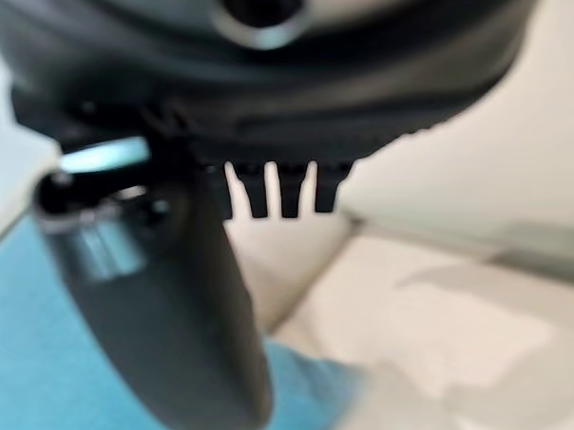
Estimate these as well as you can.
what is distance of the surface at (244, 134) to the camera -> About 6.8 centimeters.
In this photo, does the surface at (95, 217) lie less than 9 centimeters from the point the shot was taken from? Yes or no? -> Yes.
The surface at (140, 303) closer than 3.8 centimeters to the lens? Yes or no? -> No.
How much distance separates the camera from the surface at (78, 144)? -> About 6.1 centimeters.
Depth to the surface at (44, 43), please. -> About 4.7 centimeters.
